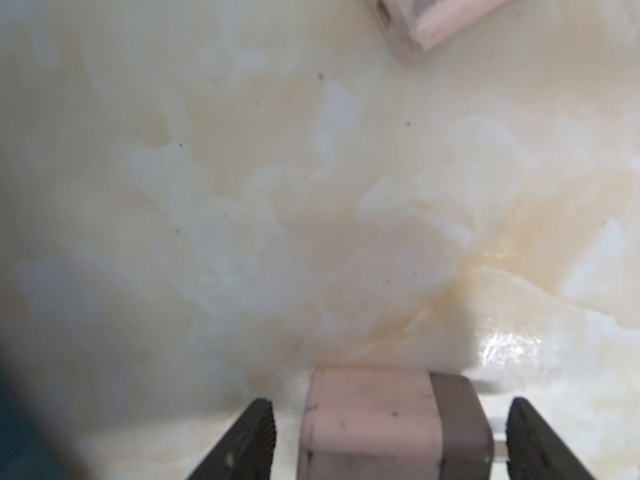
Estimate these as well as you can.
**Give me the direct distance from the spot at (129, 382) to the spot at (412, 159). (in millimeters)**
94

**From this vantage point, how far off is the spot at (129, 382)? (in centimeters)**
11.6

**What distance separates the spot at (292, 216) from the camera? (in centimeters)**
10.1

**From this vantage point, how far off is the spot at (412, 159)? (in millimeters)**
94

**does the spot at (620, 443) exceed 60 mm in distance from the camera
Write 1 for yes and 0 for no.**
1

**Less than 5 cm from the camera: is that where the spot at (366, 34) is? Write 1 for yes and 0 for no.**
0

